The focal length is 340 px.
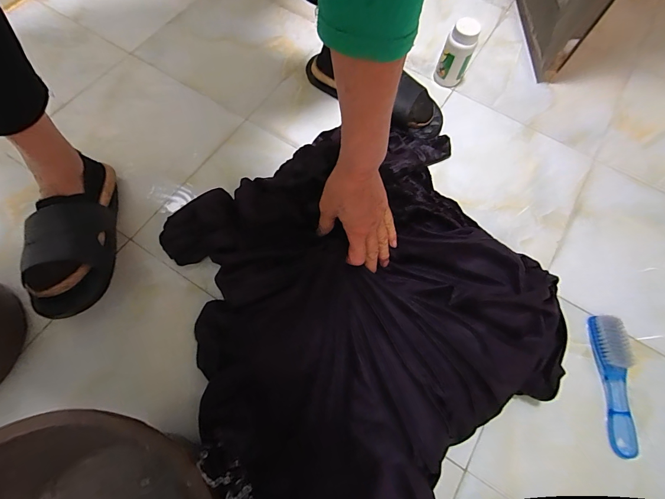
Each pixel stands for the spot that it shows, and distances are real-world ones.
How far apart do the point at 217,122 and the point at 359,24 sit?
0.46 m

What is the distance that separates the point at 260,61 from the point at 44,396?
2.226 feet

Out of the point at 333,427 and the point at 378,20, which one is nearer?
the point at 378,20

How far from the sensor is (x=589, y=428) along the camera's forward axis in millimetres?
465

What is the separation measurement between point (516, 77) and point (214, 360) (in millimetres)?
790

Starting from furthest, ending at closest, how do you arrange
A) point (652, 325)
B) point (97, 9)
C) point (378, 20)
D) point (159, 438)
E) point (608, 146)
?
point (97, 9) > point (608, 146) > point (652, 325) > point (159, 438) > point (378, 20)

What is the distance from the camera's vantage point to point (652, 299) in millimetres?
555

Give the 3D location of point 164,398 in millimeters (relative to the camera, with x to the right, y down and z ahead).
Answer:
(-226, 200, 453)

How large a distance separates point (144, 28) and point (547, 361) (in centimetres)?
95.2

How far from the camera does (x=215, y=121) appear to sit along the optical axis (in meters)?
0.64

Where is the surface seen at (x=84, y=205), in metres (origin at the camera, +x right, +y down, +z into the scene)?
(-0.349, -0.062, 0.475)

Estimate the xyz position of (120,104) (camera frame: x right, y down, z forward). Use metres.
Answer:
(-0.403, -0.274, 0.640)

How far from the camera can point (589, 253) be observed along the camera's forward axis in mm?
603

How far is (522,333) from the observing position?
424 millimetres

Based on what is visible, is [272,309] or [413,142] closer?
[272,309]

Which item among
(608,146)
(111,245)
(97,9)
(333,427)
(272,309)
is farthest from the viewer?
(97,9)

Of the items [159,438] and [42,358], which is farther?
[42,358]

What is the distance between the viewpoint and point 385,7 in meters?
0.26

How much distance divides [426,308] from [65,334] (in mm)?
503

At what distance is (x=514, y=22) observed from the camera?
2.485 ft

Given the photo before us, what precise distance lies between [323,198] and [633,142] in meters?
0.63

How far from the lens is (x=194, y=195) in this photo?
0.59 m

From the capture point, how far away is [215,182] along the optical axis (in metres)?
0.60
